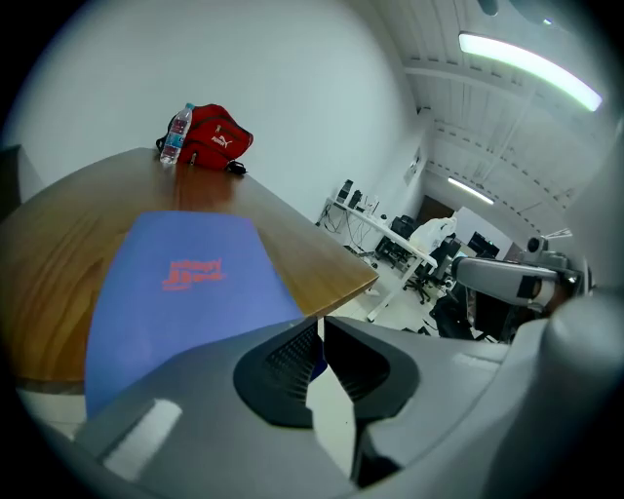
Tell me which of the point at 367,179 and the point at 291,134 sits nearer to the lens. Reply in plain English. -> The point at 291,134 is nearer.
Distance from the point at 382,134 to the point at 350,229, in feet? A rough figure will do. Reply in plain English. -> About 4ft apart.
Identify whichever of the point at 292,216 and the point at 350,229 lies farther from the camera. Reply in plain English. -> The point at 350,229.
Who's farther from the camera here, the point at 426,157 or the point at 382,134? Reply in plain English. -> The point at 426,157 sits farther back.
